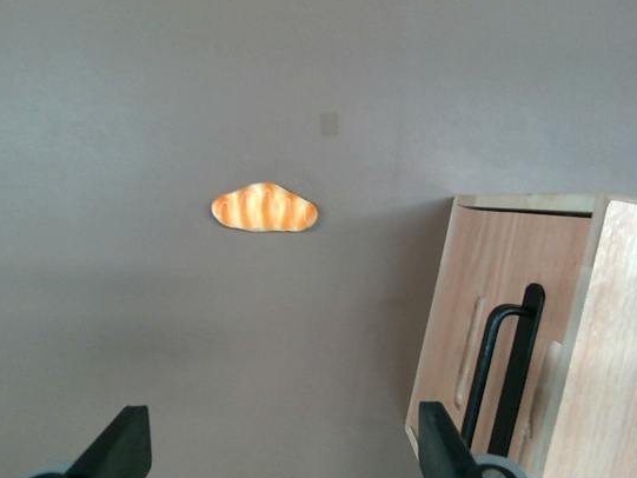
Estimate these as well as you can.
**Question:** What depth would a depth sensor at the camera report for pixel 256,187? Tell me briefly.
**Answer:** From the lens, pixel 256,187 is about 58.5 centimeters away.

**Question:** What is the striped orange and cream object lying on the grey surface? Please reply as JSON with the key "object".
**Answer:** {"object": "bread roll"}

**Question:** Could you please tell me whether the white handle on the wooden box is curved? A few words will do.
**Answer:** The handle is actually black, and it's curved.

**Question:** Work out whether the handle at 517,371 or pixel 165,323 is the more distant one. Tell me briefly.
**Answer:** For the handle at 517,371 versus pixel 165,323, the deeper object is pixel 165,323.

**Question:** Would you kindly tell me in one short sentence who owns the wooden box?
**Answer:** I'm sorry, but I can't tell who owns the wooden box from the photo.

